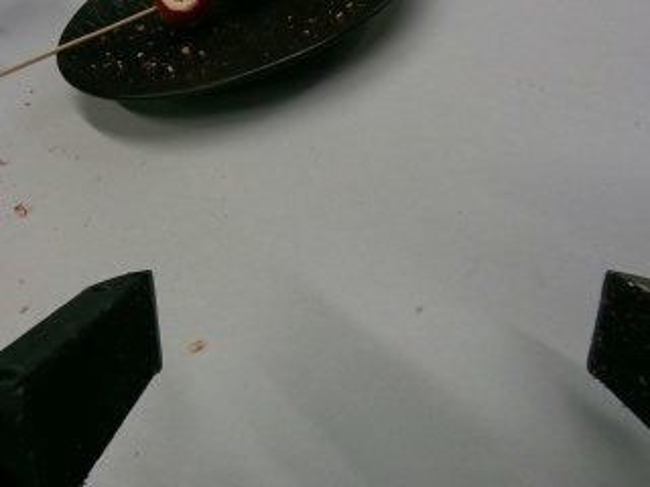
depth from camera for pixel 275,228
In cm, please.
about 15.8 cm
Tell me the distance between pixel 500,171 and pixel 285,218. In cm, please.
about 7.6 cm
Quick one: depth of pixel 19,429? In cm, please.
about 5.4 cm
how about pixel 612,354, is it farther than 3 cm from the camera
yep
